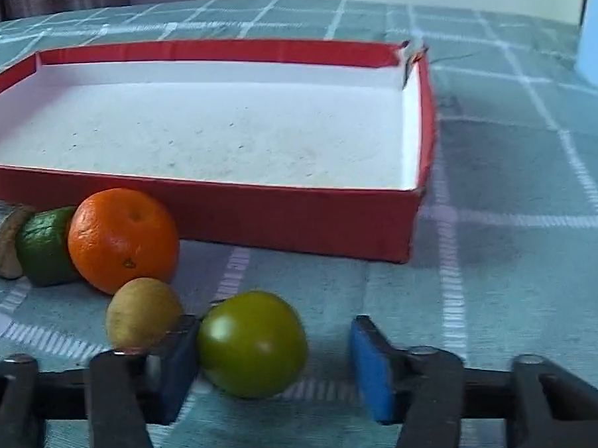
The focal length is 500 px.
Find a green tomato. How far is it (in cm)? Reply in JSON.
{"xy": [252, 340], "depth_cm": 12.2}
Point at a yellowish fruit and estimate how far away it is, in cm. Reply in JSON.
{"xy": [146, 307], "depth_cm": 15.6}
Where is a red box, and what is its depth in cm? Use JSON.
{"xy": [293, 146], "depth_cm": 29.0}
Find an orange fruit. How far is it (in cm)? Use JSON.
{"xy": [120, 235], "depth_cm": 17.8}
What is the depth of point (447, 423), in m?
0.07
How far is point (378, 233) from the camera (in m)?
0.20
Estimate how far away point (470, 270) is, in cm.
19.8
